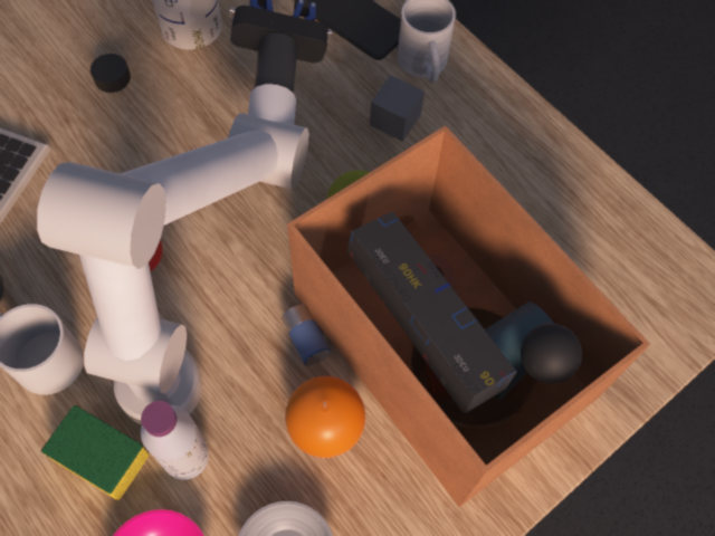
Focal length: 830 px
[request] How far is the battery at pixel 305,335 from where the picture was taken?
[reply] Approximately 0.913 m
[request] Who's farther from the camera here, the cube at pixel 396,107 or the box at pixel 430,312?
[reply] The cube
[request] how far between the battery at pixel 305,335 and the spot at pixel 115,376
[reply] Approximately 0.216 m
[request] What is the distance between the box at pixel 430,312 and the sponge at pixel 96,452, measured point to point?
[reply] Approximately 0.369 m
[request] Is the spot at pixel 305,438 less than 0.5 m out from the lens? (yes/no)
[reply] No
[request] What's the distance to the spot at pixel 479,242 from the camera position?
[reply] Approximately 0.948 m
[request] Less than 0.4 m between the lens and the sponge at pixel 96,452? (yes/no)
[reply] No
